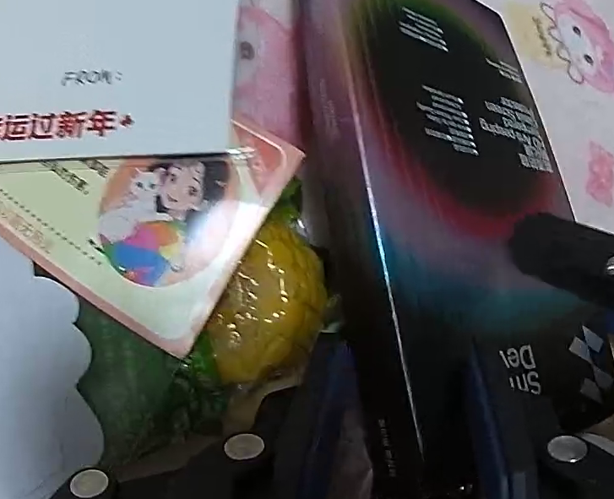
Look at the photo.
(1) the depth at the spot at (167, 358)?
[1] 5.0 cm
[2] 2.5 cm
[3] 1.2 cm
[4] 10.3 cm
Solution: [4]
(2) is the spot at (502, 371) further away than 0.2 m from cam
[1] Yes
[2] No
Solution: [2]
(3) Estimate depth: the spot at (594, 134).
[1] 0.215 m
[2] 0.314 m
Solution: [1]
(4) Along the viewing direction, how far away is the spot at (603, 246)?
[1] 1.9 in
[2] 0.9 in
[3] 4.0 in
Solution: [3]
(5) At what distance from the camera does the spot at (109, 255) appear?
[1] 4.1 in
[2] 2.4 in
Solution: [1]
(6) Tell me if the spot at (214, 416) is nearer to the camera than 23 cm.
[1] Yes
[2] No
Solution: [1]
